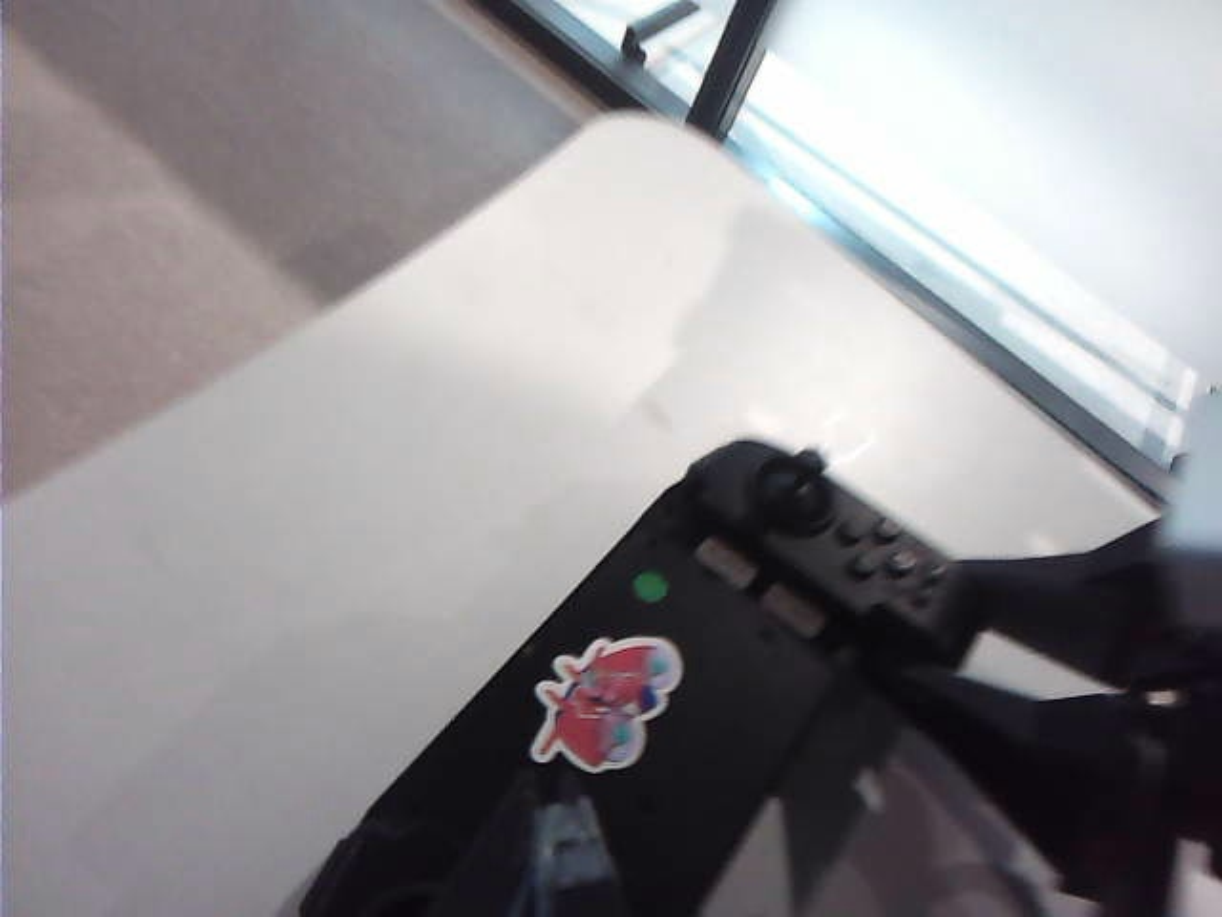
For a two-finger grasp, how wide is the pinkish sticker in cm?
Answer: ~3.9 cm
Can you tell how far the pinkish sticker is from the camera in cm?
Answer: ~26.0 cm
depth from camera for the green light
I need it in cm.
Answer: ~28.2 cm
